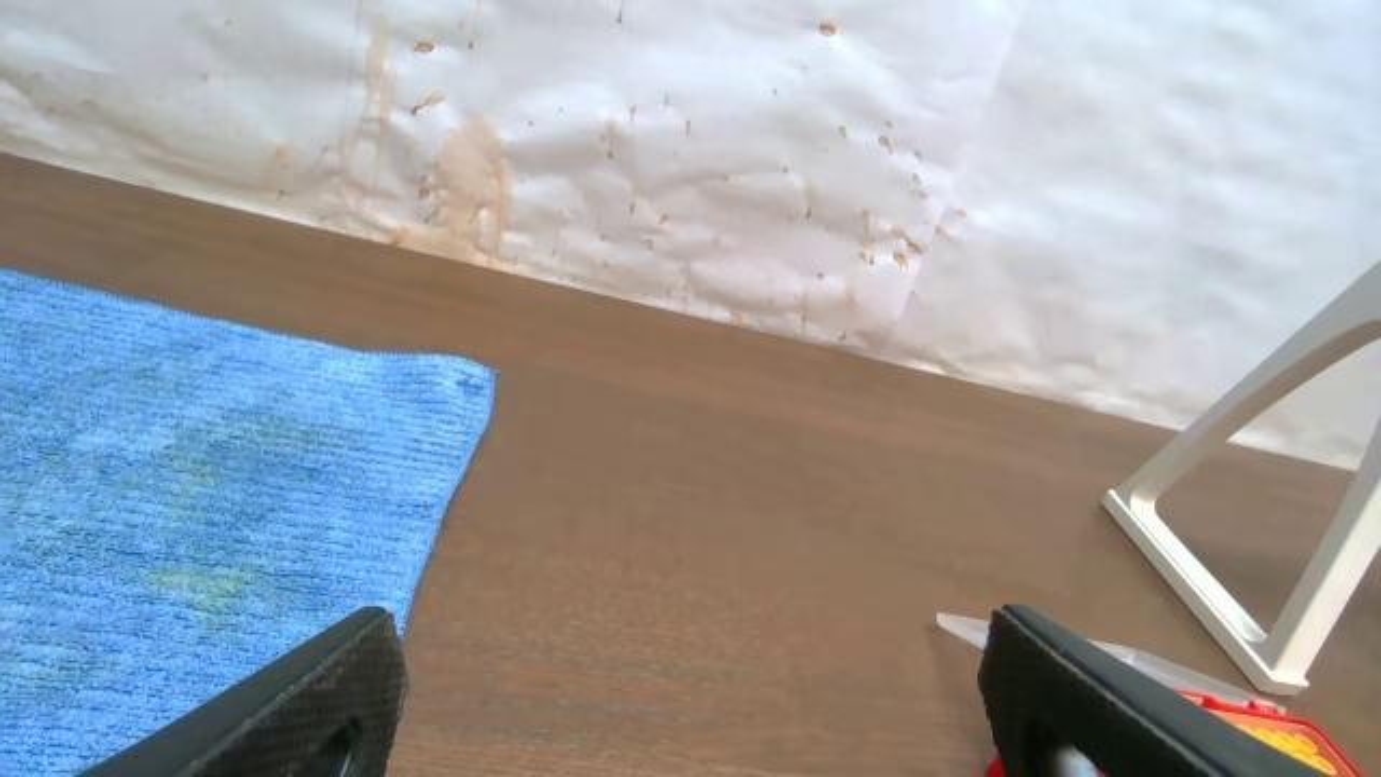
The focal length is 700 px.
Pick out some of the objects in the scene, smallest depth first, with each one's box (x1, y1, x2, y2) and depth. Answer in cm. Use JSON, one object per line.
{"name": "red plastic container", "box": [986, 691, 1362, 777], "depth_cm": 27.4}
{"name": "blue cloth", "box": [0, 272, 496, 775], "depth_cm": 29.8}
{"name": "white plastic stand", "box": [1103, 265, 1381, 695], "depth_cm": 38.7}

